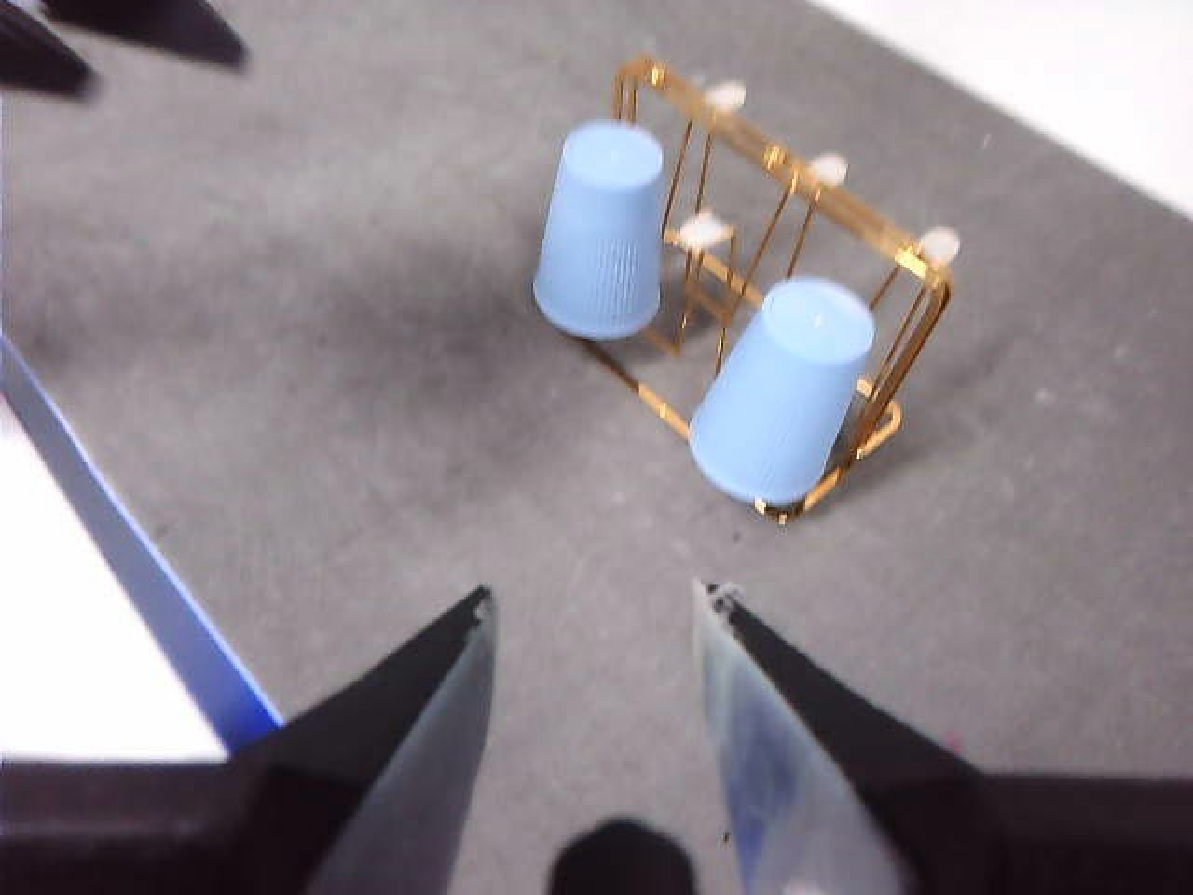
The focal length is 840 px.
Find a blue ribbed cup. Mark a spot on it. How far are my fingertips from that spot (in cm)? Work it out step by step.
Where the fingertips would meet: pixel (618, 646), depth: about 12.3 cm
Blue ribbed cup: pixel (603, 241), depth: about 47.3 cm
Forward = object depth - fingertip depth = 47.3 - 12.3 = 35.0 cm
Right of the fingertips: about -0.6 cm
Down from the fingertips: about -14.4 cm
Distance = sqrt(forward^2 + right^2 + down^2) = sqrt(35.0^2 + (-0.6)^2 + (-14.4)^2) = 37.9 cm
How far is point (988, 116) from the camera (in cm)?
75.0
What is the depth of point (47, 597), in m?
0.45
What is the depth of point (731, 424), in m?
0.44
